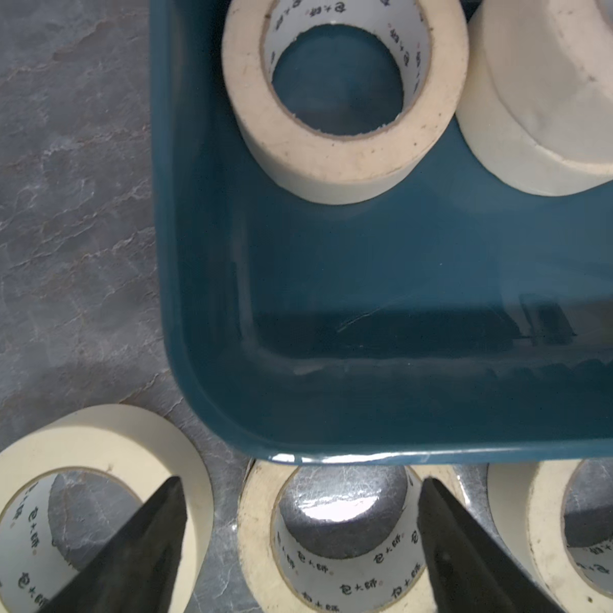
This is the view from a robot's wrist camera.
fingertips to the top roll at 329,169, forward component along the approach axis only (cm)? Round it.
Still 10cm.
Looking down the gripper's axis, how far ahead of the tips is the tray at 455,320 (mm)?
111mm forward.
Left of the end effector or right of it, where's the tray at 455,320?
right
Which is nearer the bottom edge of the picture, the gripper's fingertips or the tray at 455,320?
The gripper's fingertips are closer to the bottom edge than the tray at 455,320.
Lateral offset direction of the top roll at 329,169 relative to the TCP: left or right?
The top roll at 329,169? right.
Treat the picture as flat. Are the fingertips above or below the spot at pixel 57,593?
The fingertips appear above the spot at pixel 57,593 in the picture.
